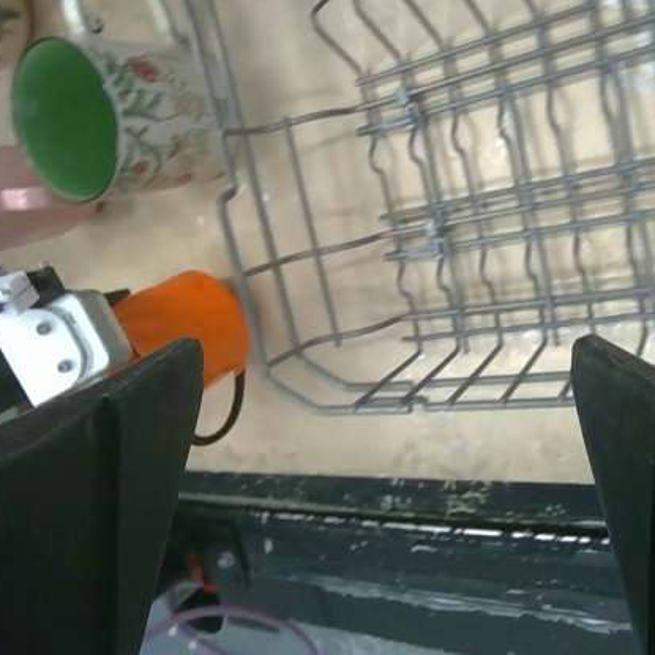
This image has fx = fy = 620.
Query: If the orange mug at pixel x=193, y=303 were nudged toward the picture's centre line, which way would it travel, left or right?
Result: Right
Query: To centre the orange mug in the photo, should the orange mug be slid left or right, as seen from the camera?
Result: Right
